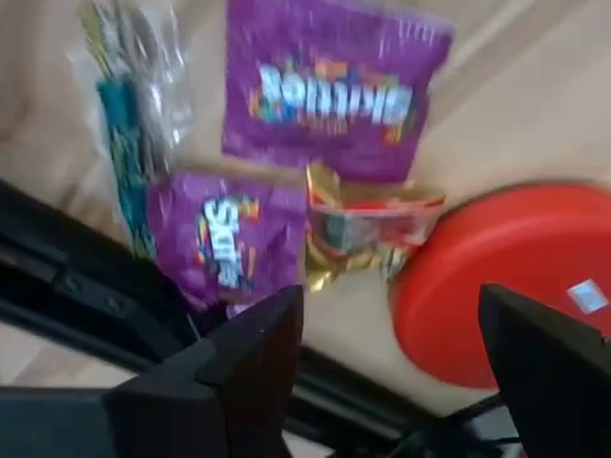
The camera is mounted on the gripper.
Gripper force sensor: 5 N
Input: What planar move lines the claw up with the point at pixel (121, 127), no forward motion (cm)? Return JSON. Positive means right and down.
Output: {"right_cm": -10.5, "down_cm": -3.9}
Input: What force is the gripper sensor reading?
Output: The gripper force sensor reads 5 N.
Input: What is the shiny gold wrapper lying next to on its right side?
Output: A round red object
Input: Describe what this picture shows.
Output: A blurry view from above of candy packets and wrappers beside a round red object on a light surface, with dark gripper parts in the foreground.
